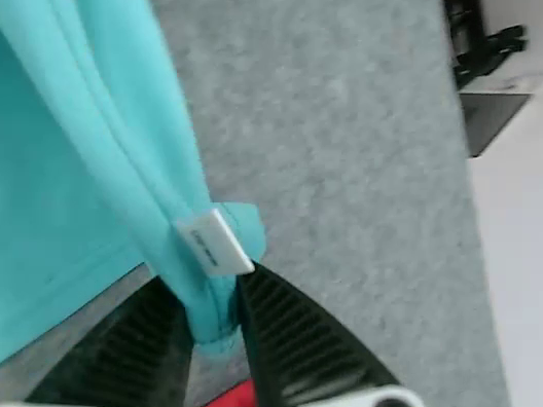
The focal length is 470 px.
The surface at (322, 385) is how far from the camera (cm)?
8.7
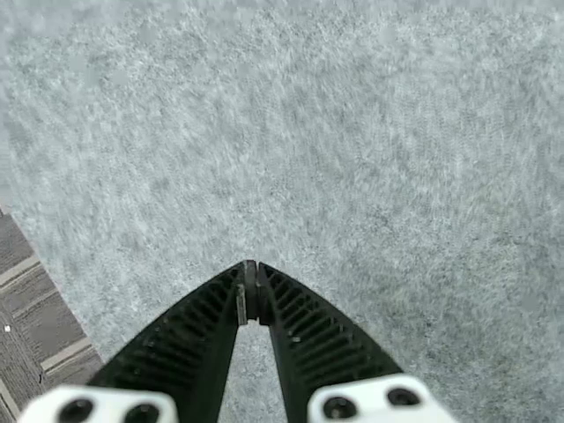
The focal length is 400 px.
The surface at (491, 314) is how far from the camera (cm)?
19.1
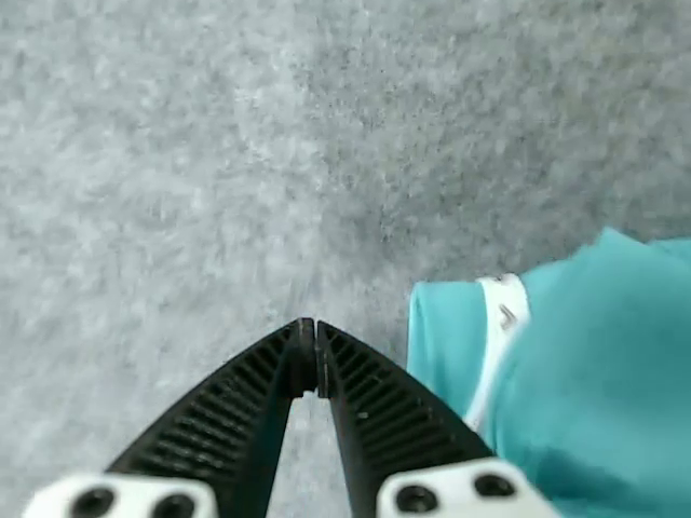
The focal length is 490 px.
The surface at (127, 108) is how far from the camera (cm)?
15.5
